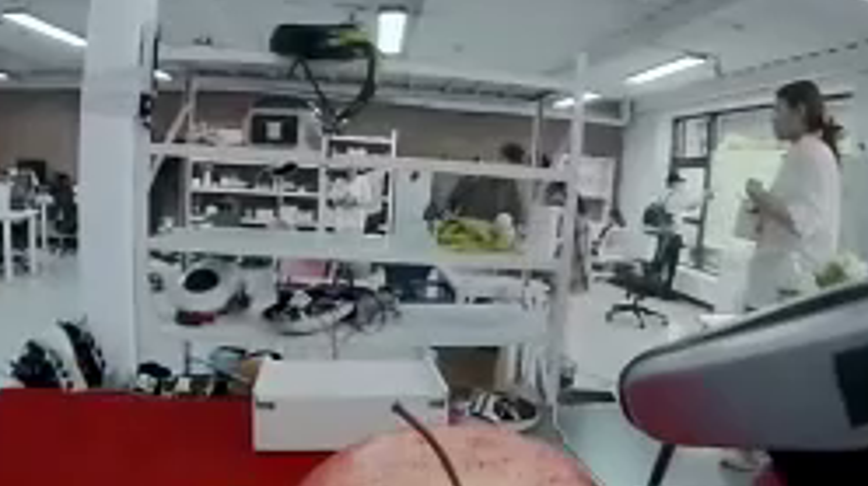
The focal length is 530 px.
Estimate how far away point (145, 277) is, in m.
2.241
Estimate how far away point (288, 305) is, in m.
2.341
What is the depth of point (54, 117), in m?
5.945
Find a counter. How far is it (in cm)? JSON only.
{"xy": [15, 452], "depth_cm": 50.3}
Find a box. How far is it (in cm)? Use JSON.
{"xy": [351, 393], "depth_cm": 63.7}
